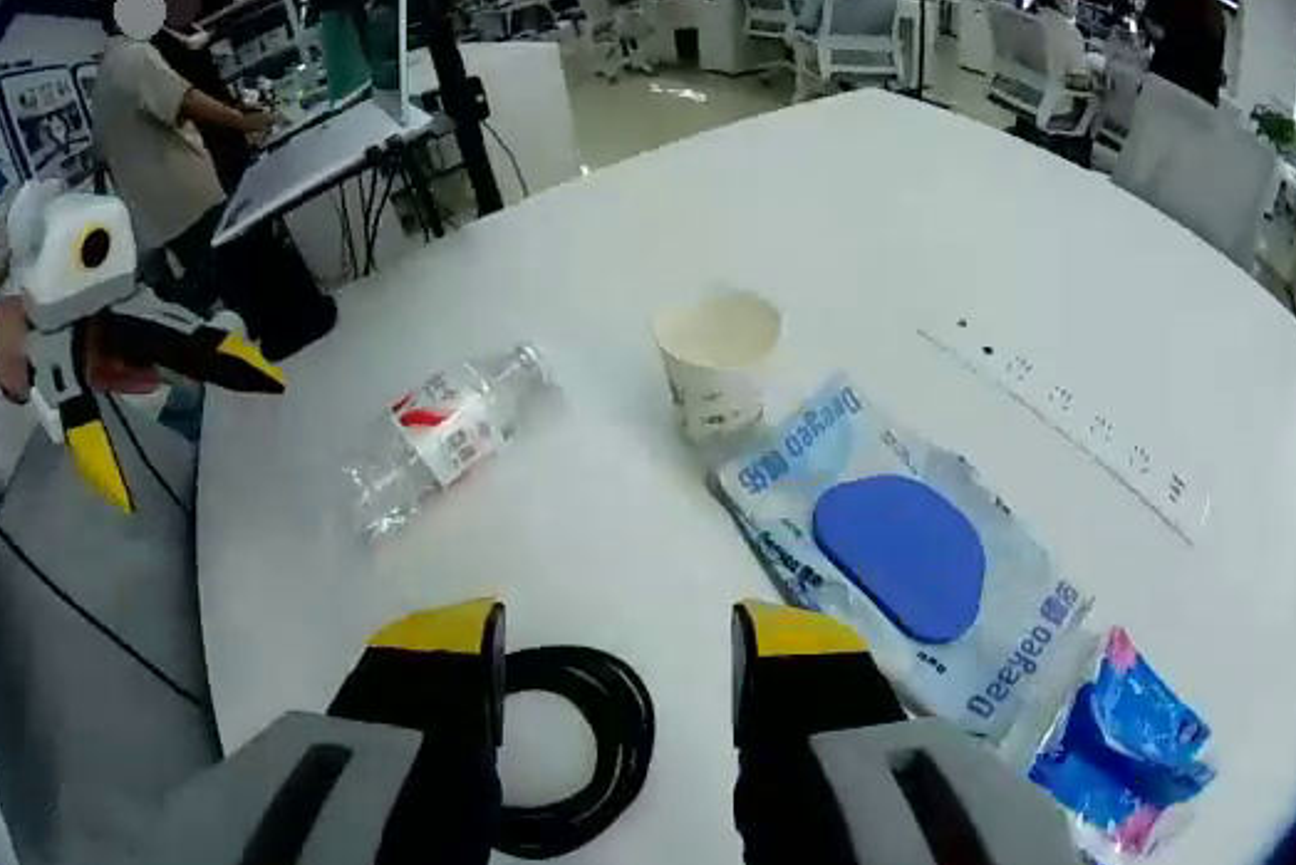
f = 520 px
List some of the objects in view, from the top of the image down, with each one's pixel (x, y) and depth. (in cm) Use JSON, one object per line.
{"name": "white office chair", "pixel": [615, 35], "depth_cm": 388.8}
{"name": "white paper cup", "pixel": [714, 353], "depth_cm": 26.6}
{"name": "clear plastic bottle", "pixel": [459, 417], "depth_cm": 29.7}
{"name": "blue oval object", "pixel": [913, 551], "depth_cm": 22.1}
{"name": "blue white plastic packet", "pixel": [980, 682], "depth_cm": 16.2}
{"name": "black cable coil", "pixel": [610, 697], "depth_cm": 20.8}

